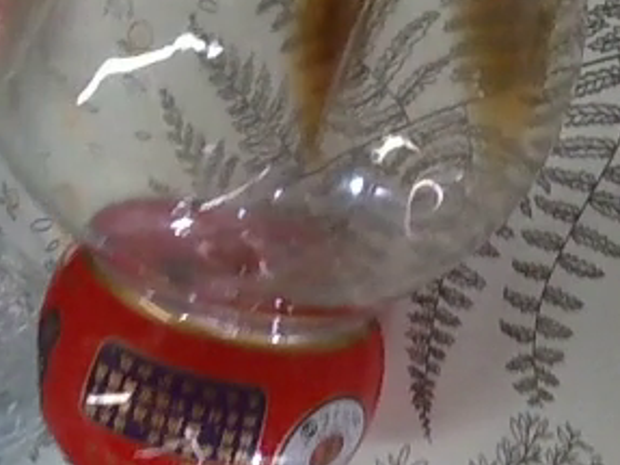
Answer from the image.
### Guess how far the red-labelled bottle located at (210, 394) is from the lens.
0.113 meters.

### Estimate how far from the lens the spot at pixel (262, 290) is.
0.115 meters.

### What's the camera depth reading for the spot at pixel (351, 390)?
0.121 meters.

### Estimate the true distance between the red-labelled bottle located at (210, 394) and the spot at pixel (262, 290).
0.016 meters.

